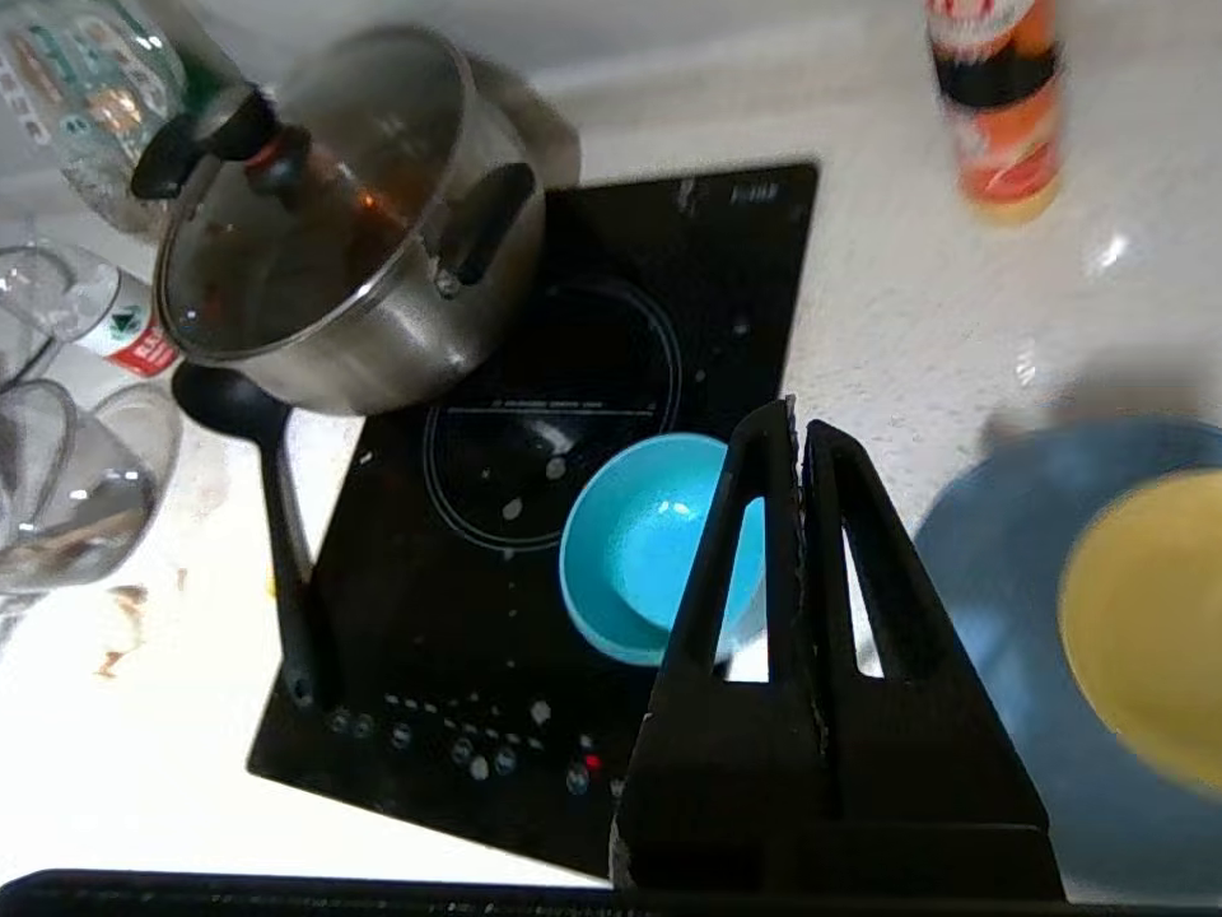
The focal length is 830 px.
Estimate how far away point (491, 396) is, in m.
0.545
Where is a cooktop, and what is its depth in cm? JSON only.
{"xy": [474, 740], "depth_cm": 45.9}
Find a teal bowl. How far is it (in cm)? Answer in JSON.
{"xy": [638, 517], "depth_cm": 44.7}
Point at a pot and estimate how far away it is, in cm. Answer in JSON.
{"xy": [349, 320], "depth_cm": 43.8}
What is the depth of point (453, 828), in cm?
44.5
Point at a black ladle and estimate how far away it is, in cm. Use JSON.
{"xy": [219, 396], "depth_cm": 62.1}
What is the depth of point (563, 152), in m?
0.610
